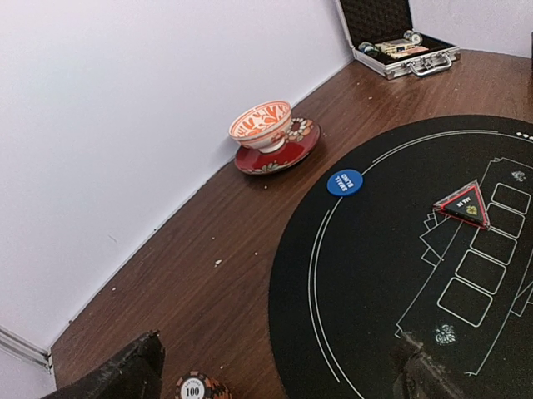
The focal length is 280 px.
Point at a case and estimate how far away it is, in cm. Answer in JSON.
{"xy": [375, 21], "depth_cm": 60.8}
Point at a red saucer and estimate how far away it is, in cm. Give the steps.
Position in the image: (304, 132)
Edge pixels: (241, 170), (320, 127)
Span in pixels = √((320 − 241)² + (170 − 127)²) = 90 px
Real span ≈ 15.1 cm
Depth = focal length × real span / span in pixels = 280 × 15.1 / 90 = 47.0 cm
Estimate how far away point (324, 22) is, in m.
0.605
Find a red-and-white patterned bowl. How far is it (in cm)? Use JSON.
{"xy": [256, 135], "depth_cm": 42.3}
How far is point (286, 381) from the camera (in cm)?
22.0
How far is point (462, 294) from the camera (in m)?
0.206
